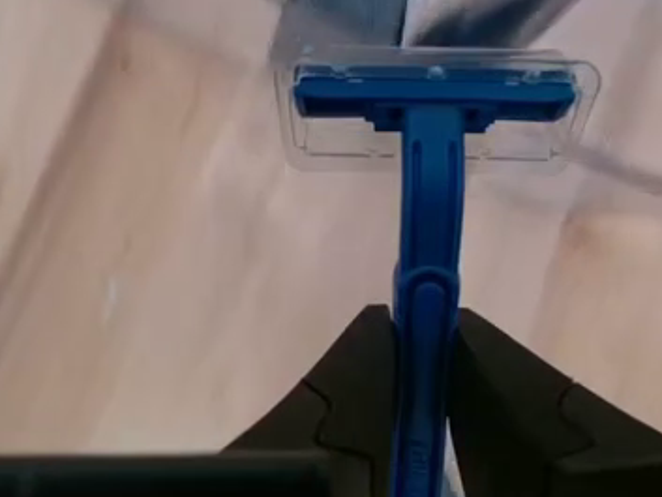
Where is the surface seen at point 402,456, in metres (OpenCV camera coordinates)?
(0.011, 0.033, 0.095)

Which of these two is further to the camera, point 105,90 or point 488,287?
point 488,287

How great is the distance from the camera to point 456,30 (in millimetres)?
230

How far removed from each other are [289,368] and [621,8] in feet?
0.663

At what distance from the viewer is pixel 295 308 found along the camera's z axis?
0.215m

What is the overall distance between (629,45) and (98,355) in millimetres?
240

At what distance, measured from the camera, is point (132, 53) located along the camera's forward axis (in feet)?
0.670

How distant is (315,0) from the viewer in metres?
0.208

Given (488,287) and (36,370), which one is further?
(488,287)

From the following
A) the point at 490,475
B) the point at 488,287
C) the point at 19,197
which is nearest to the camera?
the point at 490,475

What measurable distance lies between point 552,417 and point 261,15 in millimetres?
185

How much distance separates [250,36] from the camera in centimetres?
21.3

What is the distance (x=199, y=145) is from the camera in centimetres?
20.9

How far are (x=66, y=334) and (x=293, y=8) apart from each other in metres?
0.134

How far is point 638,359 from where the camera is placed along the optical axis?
0.247m

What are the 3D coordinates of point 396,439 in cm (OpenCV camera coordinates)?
(1.0, 2.9, 9.4)

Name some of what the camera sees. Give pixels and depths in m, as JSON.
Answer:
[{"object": "thin blue razor", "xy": [430, 173], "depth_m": 0.091}]

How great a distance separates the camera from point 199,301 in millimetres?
208
